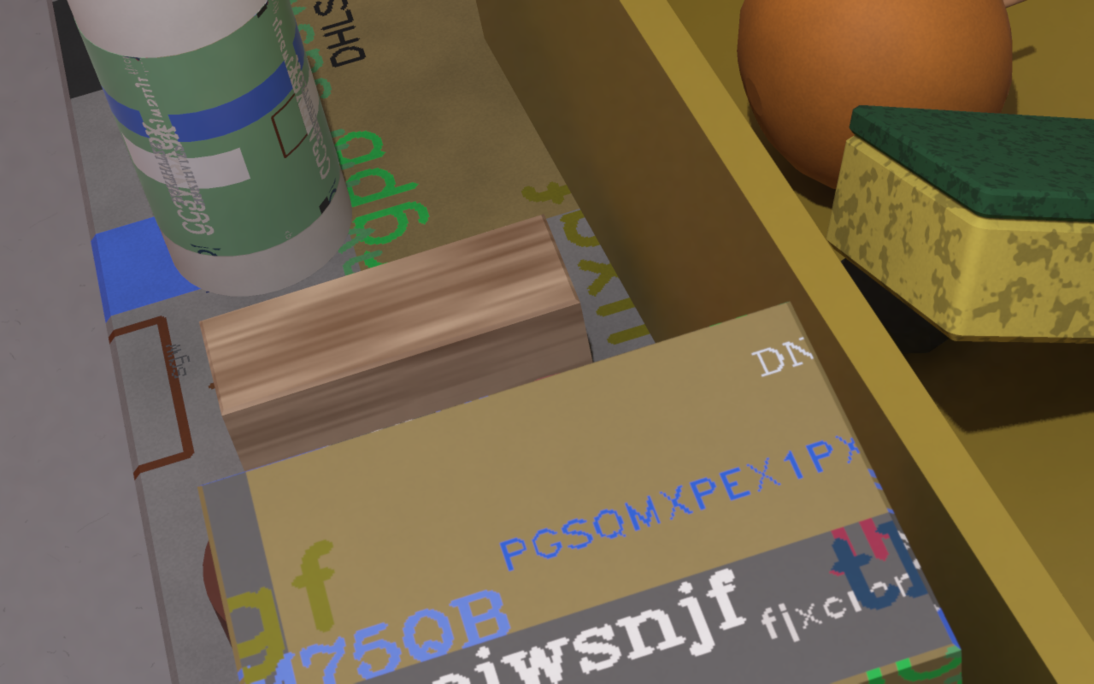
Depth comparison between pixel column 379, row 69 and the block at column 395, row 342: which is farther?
Looks like pixel column 379, row 69.
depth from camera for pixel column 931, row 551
The depth is 35.8 centimeters.
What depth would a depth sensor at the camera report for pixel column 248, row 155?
52.7 centimeters from the camera.
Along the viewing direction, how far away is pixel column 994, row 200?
That's 43.1 centimeters.
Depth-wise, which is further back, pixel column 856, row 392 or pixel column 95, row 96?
Pixel column 95, row 96 sits farther back.
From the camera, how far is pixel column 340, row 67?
Around 61.3 centimeters.
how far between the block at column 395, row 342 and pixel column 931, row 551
I'd say 17.9 centimeters.
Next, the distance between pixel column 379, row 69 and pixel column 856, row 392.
Straight line: 27.5 centimeters.
